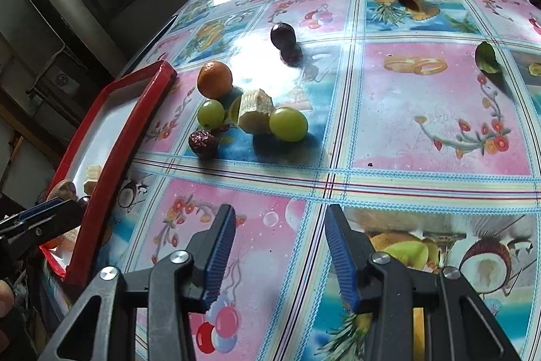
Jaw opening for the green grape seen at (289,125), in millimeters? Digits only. 26
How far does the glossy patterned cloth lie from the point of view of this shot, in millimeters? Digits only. 113
